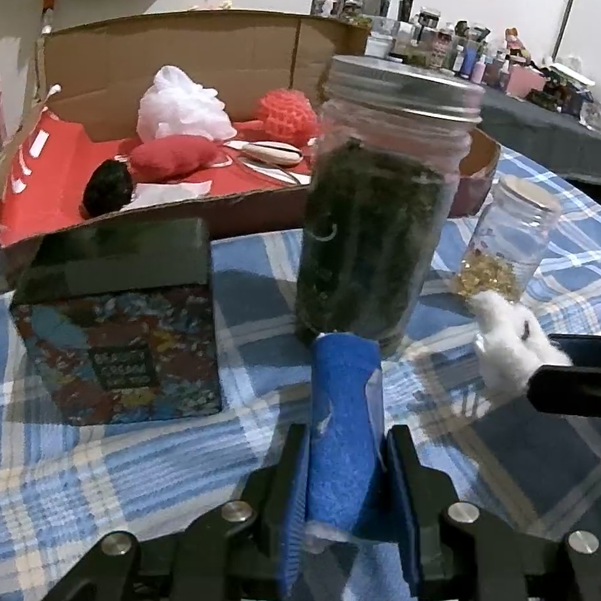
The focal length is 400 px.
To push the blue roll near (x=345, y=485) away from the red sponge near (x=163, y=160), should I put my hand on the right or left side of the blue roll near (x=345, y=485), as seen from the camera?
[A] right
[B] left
[B]

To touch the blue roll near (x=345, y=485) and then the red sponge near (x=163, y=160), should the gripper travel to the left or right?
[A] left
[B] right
[A]

